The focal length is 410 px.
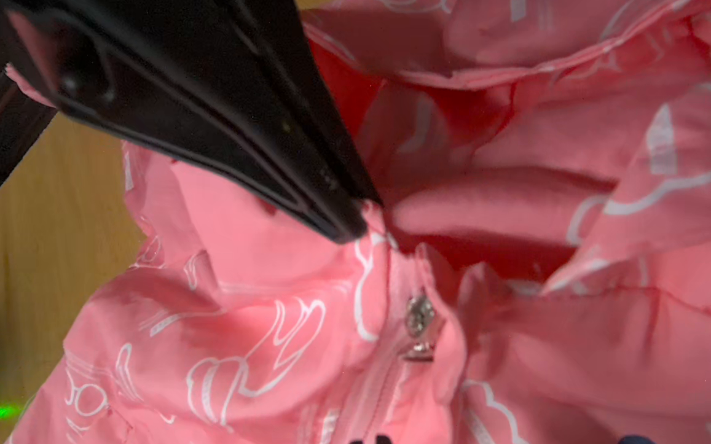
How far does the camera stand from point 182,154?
98 millimetres

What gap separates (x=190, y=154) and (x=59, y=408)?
10.31 inches

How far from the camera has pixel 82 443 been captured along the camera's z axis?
0.831 ft

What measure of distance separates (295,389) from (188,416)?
5.5 centimetres

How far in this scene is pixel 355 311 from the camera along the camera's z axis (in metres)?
0.125

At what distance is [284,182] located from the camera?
9.3 centimetres

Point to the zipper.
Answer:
(377, 396)

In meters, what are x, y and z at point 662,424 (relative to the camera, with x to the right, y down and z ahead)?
(0.089, 0.055, 0.120)

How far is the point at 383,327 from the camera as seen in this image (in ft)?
0.403

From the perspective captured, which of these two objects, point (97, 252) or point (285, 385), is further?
point (97, 252)

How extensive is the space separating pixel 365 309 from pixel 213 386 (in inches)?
2.97

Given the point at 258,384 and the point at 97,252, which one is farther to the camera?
the point at 97,252

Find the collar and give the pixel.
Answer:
[399,255]

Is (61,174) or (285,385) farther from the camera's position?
(61,174)

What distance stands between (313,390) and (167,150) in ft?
0.276

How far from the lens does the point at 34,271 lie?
0.385m

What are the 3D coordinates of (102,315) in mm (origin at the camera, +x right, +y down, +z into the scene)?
(-133, 46, 216)

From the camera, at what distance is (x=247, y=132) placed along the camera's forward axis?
0.260 ft

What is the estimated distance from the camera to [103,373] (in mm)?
232
